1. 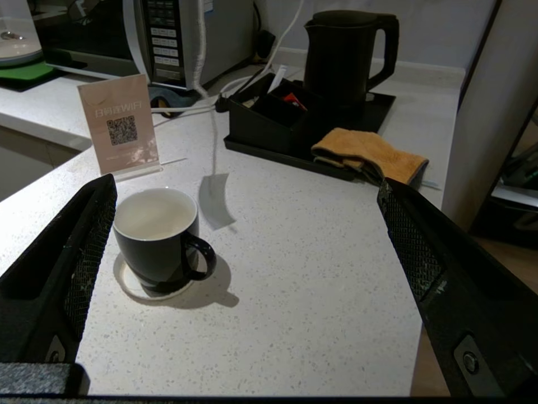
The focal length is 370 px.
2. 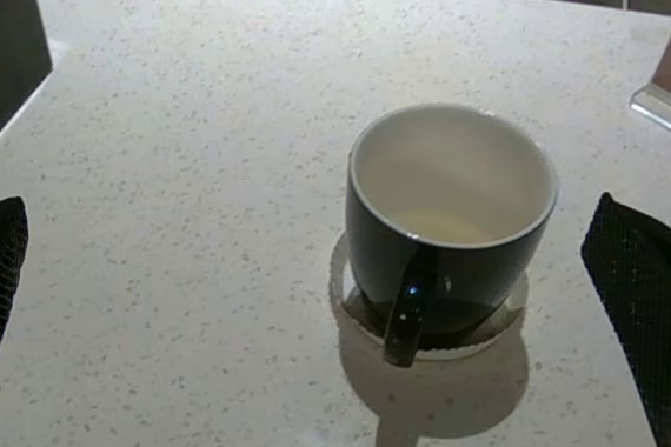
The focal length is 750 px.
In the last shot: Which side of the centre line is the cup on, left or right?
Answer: right
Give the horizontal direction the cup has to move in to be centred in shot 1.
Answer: right
